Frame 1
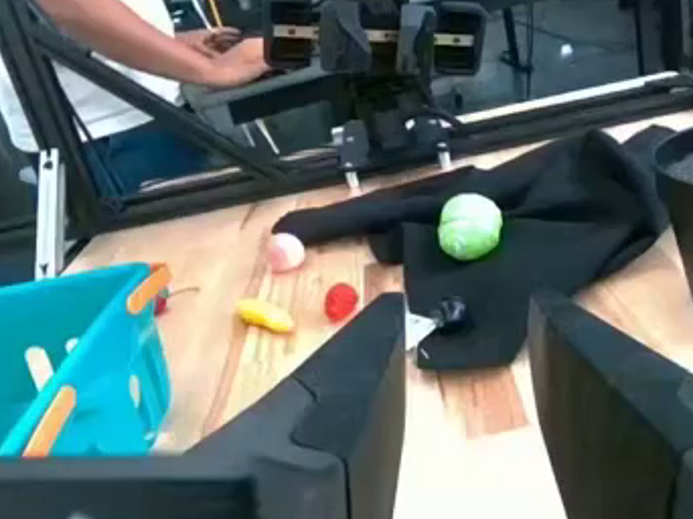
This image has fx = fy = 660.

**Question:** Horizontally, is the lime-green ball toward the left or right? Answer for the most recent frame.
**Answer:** right

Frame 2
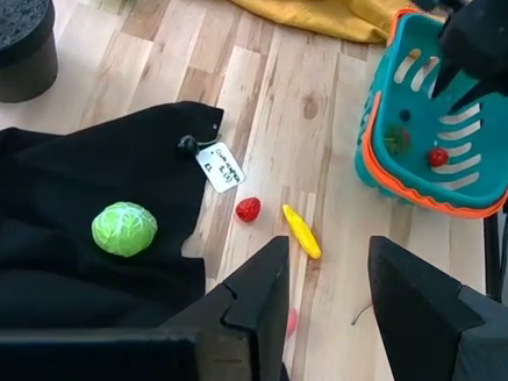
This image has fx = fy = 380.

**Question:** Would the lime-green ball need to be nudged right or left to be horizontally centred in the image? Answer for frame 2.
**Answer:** right

